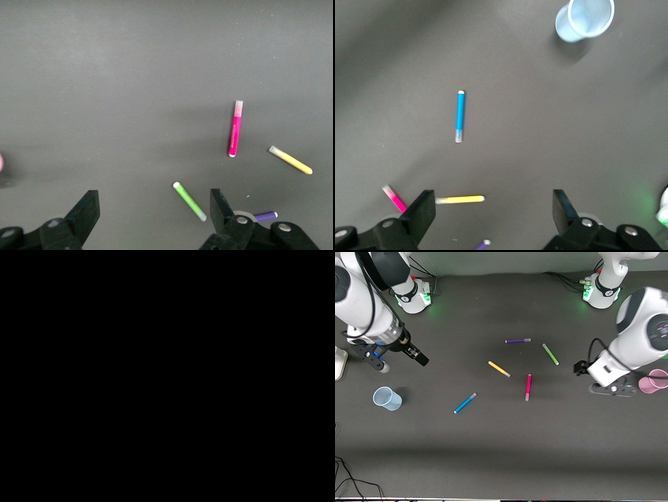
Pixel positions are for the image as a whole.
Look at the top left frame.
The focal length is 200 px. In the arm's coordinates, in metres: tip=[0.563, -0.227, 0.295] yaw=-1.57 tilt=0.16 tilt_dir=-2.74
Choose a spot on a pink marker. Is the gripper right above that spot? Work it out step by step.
Pink marker: at (235, 128)
Spot straight below the gripper: (154, 125)
Gap right in the image ≈ 0.182 m
Gap up in the image ≈ -0.014 m
Image right, in the arm's axes = (cos(yaw), sin(yaw)) = (cos(-1.57), sin(-1.57)) = (0.001, -1.000)
Image up, in the arm's axes = (-sin(yaw), cos(yaw)) = (1.000, 0.001)
Move = gap right × image right + gap up × image up = 0.182 × (0.001, -1.000) + (-0.014) × (1.000, 0.001) = (-0.014, -0.182) m
Target = tip + move = (0.563, -0.227) + (-0.014, -0.182) = (0.549, -0.409) m
Length of the move = √((-0.014)² + (-0.182)²) = 0.183 m
Lined up (within 0.02 m)? 0.183 ≥ 0.02, so no
